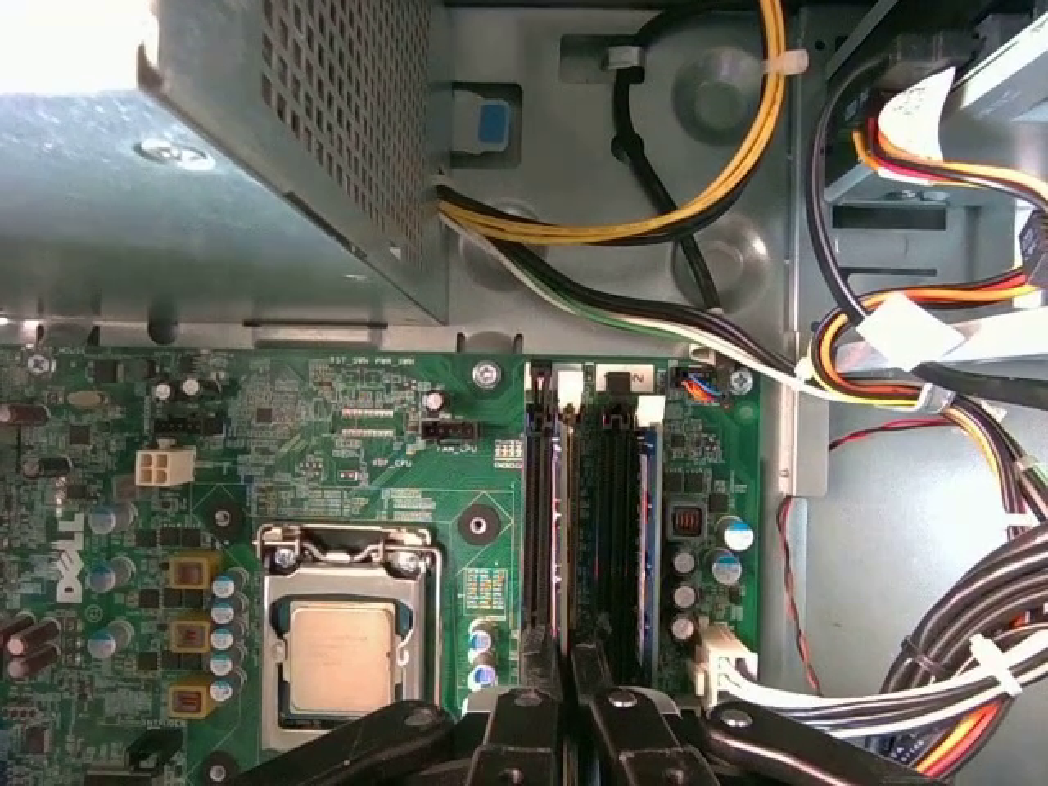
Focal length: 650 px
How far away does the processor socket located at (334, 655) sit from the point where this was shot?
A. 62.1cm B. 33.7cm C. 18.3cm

C

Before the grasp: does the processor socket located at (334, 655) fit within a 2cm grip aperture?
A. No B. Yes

A

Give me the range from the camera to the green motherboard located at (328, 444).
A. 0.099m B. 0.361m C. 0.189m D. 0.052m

C

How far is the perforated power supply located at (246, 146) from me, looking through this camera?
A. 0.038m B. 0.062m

B

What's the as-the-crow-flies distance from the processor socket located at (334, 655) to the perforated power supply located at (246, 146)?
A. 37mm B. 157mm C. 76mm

B

